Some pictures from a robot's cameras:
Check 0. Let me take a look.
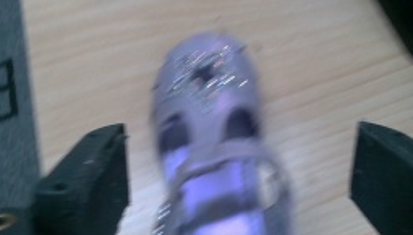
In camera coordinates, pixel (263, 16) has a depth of 272 mm.
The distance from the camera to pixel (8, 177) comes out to 950 mm.
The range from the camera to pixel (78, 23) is 284 mm.
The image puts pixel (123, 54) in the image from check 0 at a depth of 268 mm.
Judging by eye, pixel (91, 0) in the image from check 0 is 292 mm from the camera.
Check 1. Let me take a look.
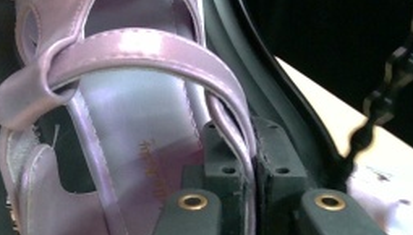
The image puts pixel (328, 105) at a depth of 459 mm.
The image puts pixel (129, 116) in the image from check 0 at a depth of 247 mm.
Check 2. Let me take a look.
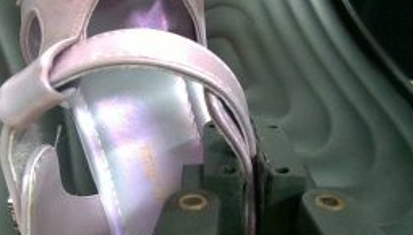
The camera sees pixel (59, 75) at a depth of 78 mm.
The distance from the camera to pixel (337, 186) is 182 mm.
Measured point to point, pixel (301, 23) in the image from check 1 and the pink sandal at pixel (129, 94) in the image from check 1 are 1336 mm apart.
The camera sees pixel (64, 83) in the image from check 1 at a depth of 80 mm.
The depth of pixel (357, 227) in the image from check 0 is 205 mm.
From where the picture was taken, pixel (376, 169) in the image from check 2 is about 192 mm away.
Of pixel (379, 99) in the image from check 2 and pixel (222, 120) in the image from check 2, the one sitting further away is pixel (379, 99) in the image from check 2.
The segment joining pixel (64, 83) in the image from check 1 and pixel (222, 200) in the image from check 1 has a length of 45 mm.
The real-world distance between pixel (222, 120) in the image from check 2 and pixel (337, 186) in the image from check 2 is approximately 117 mm.
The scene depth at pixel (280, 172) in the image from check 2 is 83 mm.
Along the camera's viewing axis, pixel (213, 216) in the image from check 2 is 68 mm out.
